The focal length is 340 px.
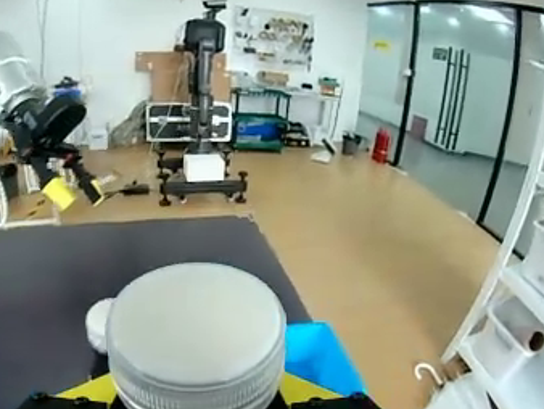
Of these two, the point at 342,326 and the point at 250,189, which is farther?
the point at 250,189

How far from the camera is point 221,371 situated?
6.6 centimetres

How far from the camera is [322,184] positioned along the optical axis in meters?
3.394

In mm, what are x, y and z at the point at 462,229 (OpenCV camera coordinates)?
(1884, 178, 2967)

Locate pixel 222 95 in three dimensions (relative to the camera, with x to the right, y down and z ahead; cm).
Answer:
(-50.5, -121.0, 361.5)

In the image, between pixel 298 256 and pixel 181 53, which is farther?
pixel 181 53

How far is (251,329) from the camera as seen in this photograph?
78 millimetres

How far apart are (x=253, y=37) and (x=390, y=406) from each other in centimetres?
434.1

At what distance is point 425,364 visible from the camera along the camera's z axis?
1420 millimetres

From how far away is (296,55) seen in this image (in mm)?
4474

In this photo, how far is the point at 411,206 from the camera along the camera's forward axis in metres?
3.222

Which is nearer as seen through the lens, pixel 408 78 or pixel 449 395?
pixel 449 395

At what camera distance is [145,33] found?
368.9cm

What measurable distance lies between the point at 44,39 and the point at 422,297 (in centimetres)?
475.2

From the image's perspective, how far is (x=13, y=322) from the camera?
0.393m

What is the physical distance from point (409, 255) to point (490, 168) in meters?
1.630

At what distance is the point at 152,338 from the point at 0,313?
0.542 meters
